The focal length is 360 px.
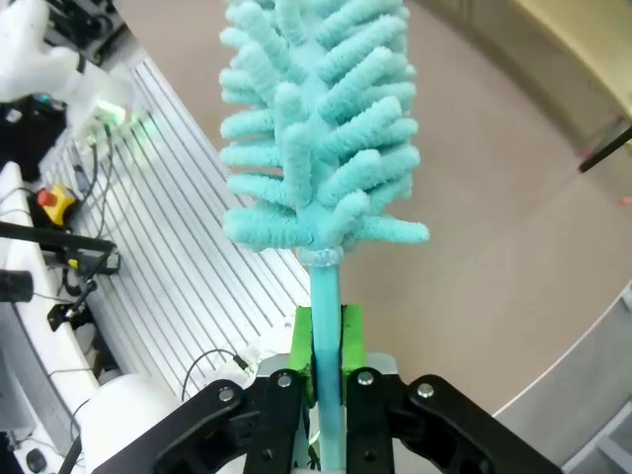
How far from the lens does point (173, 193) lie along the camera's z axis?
0.70 metres

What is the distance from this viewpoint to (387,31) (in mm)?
91

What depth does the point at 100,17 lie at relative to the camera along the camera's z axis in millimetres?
1522

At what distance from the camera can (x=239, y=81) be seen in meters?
0.11

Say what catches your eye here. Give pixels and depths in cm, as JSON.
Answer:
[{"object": "turquoise fluffy duster", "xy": [316, 128], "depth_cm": 9.9}]

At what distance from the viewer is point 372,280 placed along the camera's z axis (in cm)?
44.7

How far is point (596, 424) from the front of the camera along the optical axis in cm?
99.4

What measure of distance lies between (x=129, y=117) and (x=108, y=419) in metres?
0.74

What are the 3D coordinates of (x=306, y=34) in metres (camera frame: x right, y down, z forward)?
(-0.003, -0.064, 0.096)

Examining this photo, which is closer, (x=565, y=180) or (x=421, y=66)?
(x=565, y=180)

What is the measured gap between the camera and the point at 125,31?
1.77 m

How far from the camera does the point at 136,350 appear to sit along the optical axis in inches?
26.76

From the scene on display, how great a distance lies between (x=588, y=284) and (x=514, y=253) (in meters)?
0.12

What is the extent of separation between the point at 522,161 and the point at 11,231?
71.8 centimetres

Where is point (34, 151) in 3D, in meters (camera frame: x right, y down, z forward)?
(-1.697, -0.557, 1.612)

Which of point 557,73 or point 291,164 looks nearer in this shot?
point 291,164

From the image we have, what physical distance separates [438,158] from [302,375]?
16.01 inches

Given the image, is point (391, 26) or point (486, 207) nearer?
point (391, 26)
